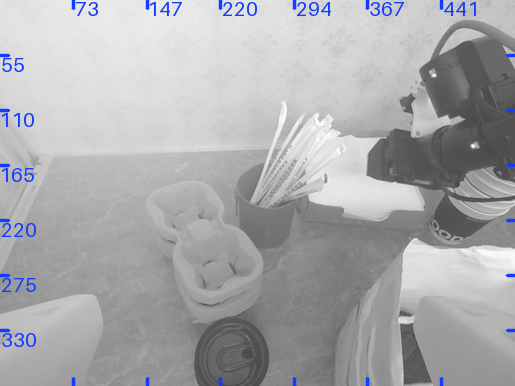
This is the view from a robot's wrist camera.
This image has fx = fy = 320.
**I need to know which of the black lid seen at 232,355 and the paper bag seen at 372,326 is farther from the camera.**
black lid

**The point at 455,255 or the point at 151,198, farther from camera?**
point at 151,198

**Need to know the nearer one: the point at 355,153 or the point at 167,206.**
point at 167,206

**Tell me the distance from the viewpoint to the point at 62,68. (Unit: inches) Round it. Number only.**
22

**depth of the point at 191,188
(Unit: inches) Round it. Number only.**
20

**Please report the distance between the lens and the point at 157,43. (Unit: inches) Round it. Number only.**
21

